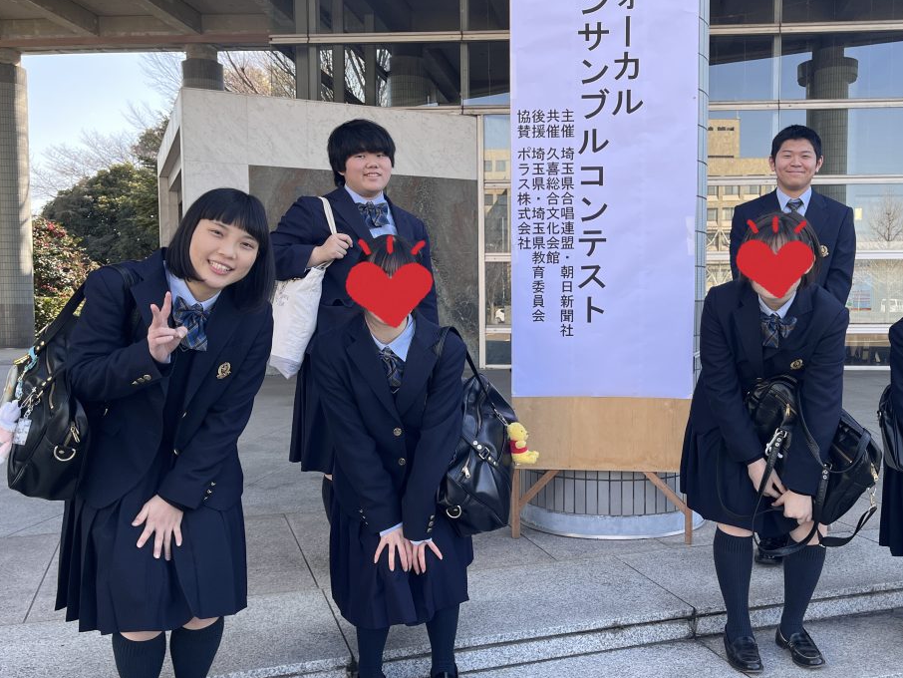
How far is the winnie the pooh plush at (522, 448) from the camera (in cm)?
256.9
